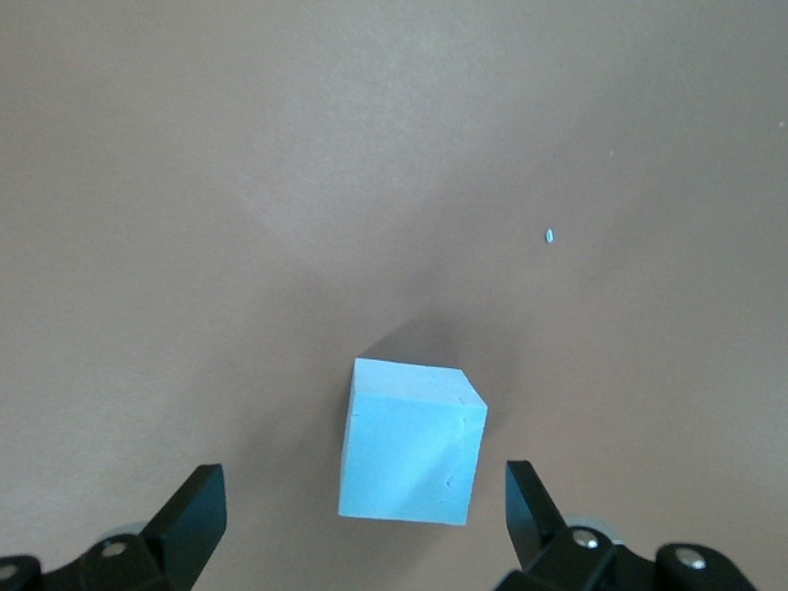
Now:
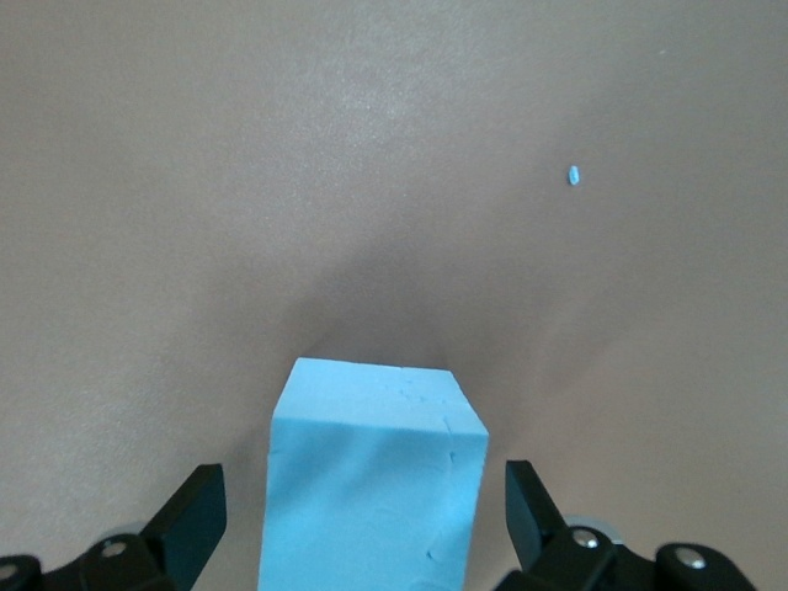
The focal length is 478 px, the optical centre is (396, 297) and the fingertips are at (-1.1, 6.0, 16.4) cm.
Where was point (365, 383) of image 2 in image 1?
[405, 375]
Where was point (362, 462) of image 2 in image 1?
[407, 422]
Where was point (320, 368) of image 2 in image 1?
[374, 365]
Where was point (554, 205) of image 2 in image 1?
[536, 255]
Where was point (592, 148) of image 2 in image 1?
[563, 217]
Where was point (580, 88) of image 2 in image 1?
[554, 176]
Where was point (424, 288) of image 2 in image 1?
[443, 311]
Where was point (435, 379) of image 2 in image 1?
[451, 374]
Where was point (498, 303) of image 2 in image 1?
[496, 323]
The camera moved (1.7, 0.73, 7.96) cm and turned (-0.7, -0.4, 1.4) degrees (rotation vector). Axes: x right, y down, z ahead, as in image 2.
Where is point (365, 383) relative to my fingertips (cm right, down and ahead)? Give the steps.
Same point in image 1: (405, 375)
Lens distortion: small
Corrected for the turn = (405, 375) rotated by (0.7, 0.4, -1.4) degrees = (410, 369)
Disparity in x = 410 - 365 = 45 px
Pixels from centre = 410 - 396 = 14 px
Depth = (focal length * move right - pixels from centre * move ahead) / disparity = (478 * 1.7 - 14 * 7.96) / 45 = (812.6 - 111.44) / 45 = 701.16 / 45 = 15.6 cm
Right of the camera = (x - centre x) * depth / focal length = (365 - 396) * 15.6 / 478 = -1.0 cm
Down from the camera = (y - centre y) * depth / focal length = (383 - 297) * 15.6 / 478 = 2.8 cm
From the fingertips = (right, down, depth) - fingertips = (-1.0, 2.8, 15.6) - (-1.1, 6.0, 16.4) = (0.1, -3.2, -0.8) cm
If I closed now, would that point be between the fingertips? no
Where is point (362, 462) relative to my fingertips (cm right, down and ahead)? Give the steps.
Same point in image 1: (407, 422)
Lens distortion: small
Corrected for the turn = (407, 422) rotated by (0.7, 0.4, -1.4) degrees = (413, 415)
Disparity in x = 413 - 362 = 51 px
Pixels from centre = 413 - 396 = 17 px
Depth = (focal length * move right - pixels from centre * move ahead) / disparity = (478 * 1.7 - 17 * 7.96) / 51 = (812.6 - 135.32) / 51 = 677.28 / 51 = 13.3 cm
Right of the camera = (x - centre x) * depth / focal length = (362 - 396) * 13.3 / 478 = -0.9 cm
Down from the camera = (y - centre y) * depth / focal length = (462 - 297) * 13.3 / 478 = 4.6 cm
From the fingertips = (right, down, depth) - fingertips = (-0.9, 4.6, 13.3) - (-1.1, 6.0, 16.4) = (0.2, -1.4, -3.1) cm
If I closed now, would that point be between the fingertips? maybe
